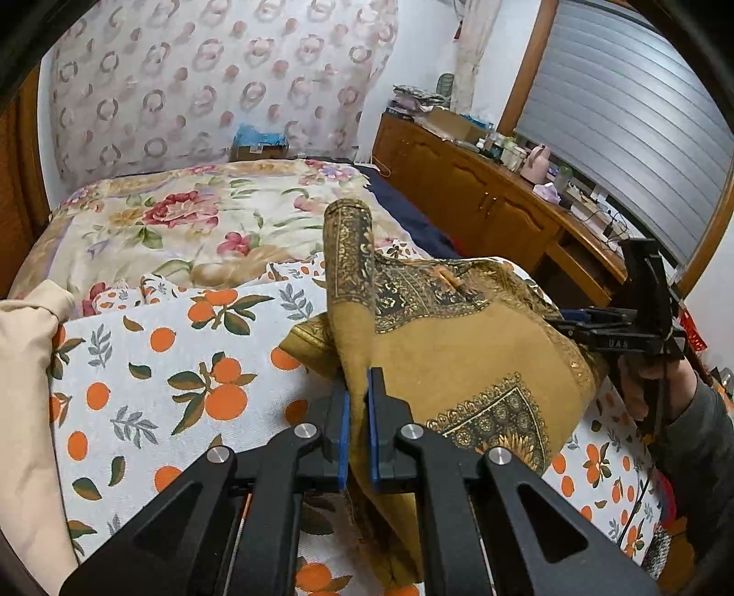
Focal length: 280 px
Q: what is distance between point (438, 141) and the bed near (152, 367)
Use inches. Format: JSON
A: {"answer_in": 69}
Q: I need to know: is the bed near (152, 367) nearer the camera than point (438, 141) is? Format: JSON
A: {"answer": true}
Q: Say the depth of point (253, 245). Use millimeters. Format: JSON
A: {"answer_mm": 680}
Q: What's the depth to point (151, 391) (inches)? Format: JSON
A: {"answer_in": 5}
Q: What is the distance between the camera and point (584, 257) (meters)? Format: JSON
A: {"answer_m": 0.97}
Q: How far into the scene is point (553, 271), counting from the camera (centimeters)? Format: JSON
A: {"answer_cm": 119}
